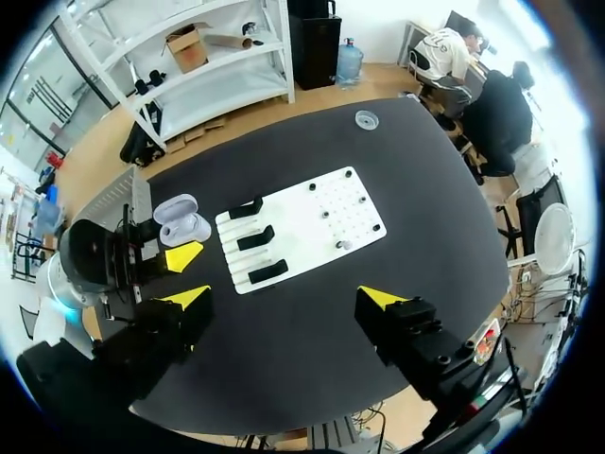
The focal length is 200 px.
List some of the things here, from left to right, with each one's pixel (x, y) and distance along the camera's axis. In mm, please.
cardboard box: [179, 142]; 1347 mm
cardboard box: [198, 131]; 1352 mm
cardboard box: [220, 121]; 1360 mm
white metal shelf: [230, 91]; 1329 mm
black plastic part: [246, 243]; 335 mm
black plastic part: [252, 209]; 357 mm
black plastic part: [281, 267]; 312 mm
white perforated board: [319, 221]; 363 mm
blue water jug: [350, 58]; 1196 mm

